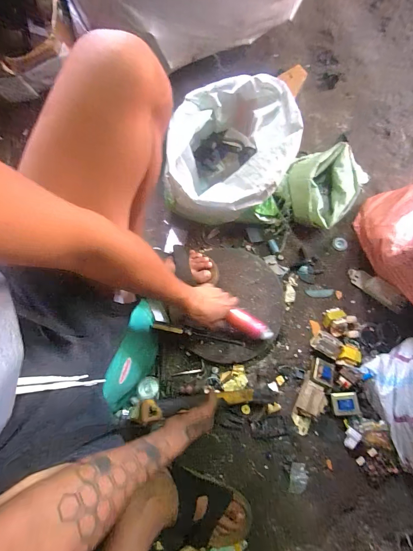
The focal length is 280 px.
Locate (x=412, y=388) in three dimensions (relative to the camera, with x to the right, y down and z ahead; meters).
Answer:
(0.349, 0.190, 0.468)

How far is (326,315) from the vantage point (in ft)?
2.045

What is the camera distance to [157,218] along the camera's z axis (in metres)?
0.733

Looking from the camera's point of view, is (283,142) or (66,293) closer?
(66,293)

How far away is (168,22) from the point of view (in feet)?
2.145

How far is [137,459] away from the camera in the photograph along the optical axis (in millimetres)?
385

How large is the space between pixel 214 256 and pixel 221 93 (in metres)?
0.338

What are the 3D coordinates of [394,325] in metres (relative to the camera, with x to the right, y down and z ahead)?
(0.426, 0.112, 0.624)

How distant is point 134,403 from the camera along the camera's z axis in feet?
1.950

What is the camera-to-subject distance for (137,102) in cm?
30.0

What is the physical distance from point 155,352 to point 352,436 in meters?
0.447

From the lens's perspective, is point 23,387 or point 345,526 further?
point 345,526

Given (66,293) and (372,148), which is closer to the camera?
(66,293)

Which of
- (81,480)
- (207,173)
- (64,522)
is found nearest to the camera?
(64,522)

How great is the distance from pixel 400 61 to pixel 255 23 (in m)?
0.469

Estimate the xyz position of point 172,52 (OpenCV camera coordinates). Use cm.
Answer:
(-8.8, -57.9, 72.6)

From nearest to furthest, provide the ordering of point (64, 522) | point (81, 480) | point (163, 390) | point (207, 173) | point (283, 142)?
point (64, 522) → point (81, 480) → point (283, 142) → point (163, 390) → point (207, 173)

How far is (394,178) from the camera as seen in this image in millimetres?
727

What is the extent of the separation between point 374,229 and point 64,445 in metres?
0.652

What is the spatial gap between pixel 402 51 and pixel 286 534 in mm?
1272

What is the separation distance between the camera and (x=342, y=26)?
2.690ft

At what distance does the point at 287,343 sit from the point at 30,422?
1.635ft

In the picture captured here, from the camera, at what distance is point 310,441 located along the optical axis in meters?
0.589
